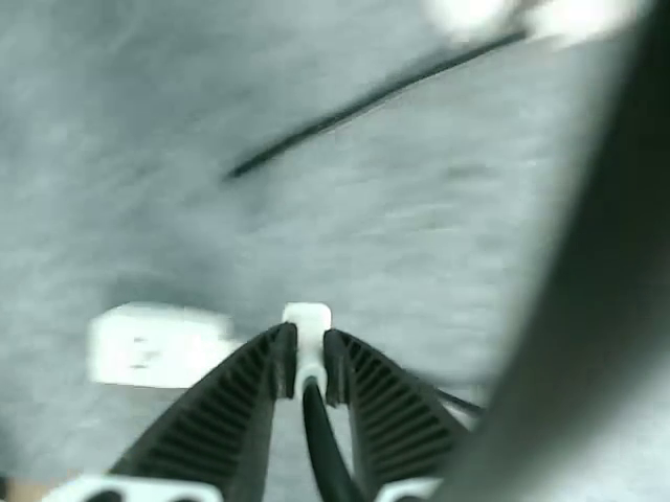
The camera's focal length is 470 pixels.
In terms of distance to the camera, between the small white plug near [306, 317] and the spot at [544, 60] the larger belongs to the spot at [544, 60].
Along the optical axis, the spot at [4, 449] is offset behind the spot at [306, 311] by 8.7 cm.
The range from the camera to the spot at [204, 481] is 7.9 cm.
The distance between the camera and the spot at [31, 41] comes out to 19.3 cm.
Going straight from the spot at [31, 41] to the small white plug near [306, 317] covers 16.6 cm.
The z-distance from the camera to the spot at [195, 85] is 19.2 cm.
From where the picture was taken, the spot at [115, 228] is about 20.6 cm away.
